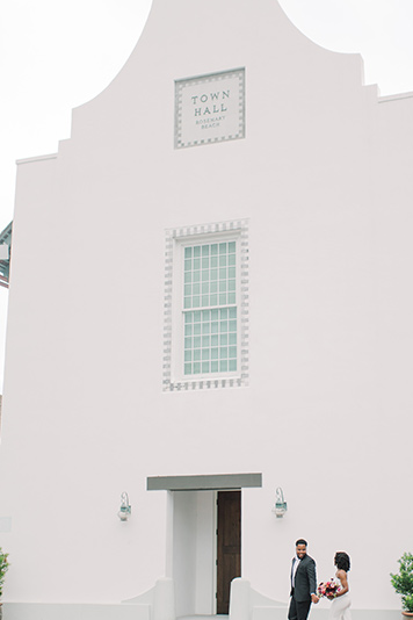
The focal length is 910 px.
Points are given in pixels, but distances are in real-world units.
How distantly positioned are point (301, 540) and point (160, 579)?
9.85 ft

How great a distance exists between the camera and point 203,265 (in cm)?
1624

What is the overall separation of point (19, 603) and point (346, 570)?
249 inches

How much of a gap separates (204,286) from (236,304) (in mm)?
743

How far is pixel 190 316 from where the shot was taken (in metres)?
16.2

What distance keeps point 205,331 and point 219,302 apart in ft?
1.85

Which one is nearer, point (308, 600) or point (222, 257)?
point (308, 600)

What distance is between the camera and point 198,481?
593 inches

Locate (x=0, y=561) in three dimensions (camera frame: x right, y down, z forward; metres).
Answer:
(-3.53, 4.30, 15.65)

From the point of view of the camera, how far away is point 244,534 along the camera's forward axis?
47.9 ft

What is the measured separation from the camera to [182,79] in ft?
55.3

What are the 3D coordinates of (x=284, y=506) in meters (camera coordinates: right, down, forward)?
(1.24, 3.10, 14.34)

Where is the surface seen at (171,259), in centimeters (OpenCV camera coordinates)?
(-63, -90, 1621)

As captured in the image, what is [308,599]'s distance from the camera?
496 inches

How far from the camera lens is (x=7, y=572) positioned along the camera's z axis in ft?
52.9

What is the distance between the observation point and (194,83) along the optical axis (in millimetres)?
16778

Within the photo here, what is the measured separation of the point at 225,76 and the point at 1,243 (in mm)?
5842

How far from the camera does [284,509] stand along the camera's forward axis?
14347 mm

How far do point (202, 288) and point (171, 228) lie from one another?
123 centimetres
